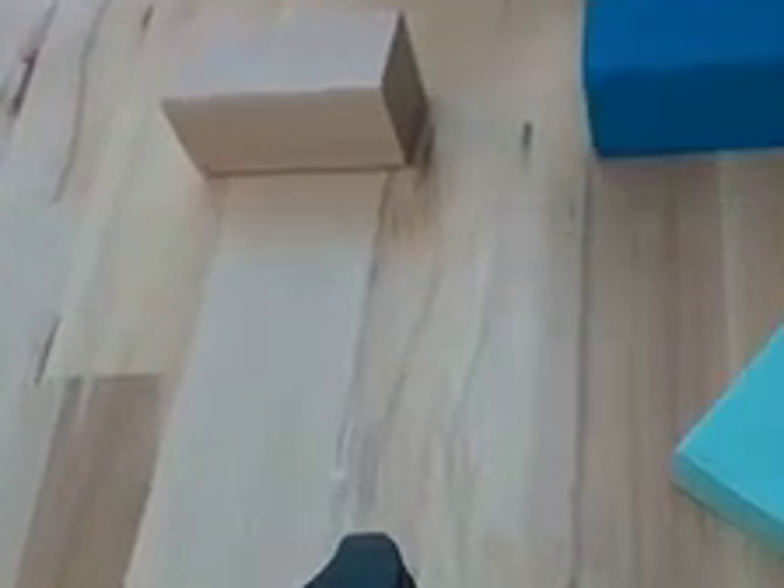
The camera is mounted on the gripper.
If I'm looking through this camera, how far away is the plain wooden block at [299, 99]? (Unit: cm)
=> 28.4
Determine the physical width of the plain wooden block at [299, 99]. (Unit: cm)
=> 4.0
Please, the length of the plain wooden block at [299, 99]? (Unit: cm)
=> 6.5
